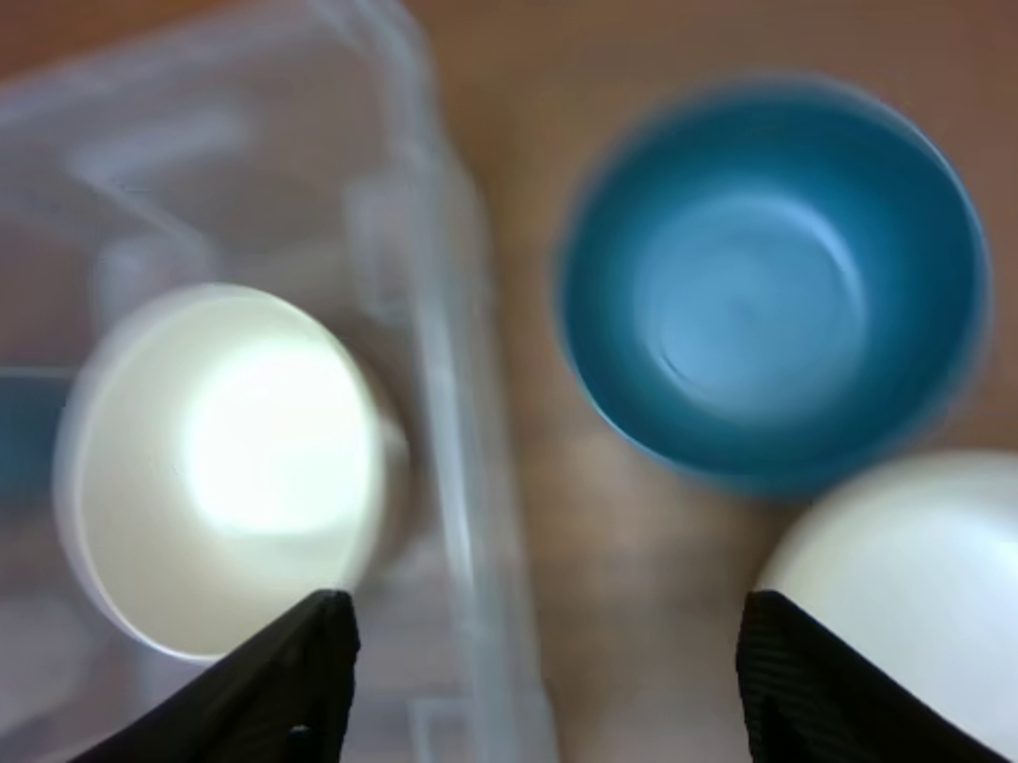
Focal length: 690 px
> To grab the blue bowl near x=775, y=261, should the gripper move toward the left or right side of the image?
Right.
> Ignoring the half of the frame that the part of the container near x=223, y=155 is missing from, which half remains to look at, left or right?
Left.
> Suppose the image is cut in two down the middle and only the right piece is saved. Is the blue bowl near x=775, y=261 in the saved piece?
Yes.
